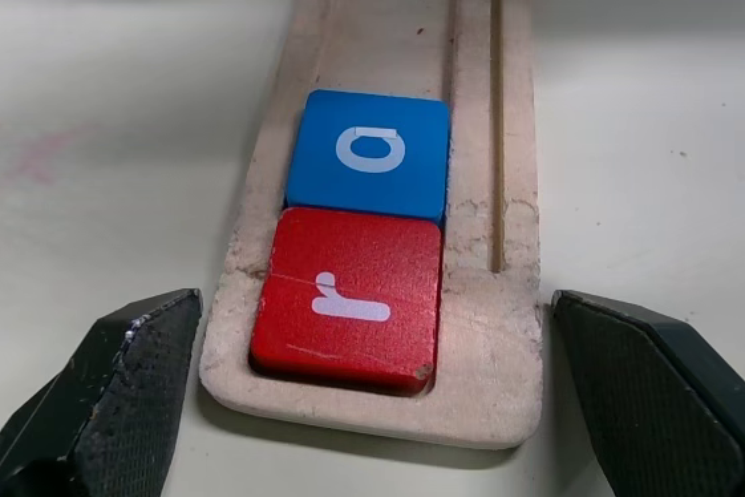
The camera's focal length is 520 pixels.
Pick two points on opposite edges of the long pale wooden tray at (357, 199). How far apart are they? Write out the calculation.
Actual span ~ 6.6 cm
Opposite edges: (243, 199), (535, 199)
Span in pixels = 535 - 243 = 292 px
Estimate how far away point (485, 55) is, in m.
0.142
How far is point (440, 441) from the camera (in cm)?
9.3
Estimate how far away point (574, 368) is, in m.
0.088
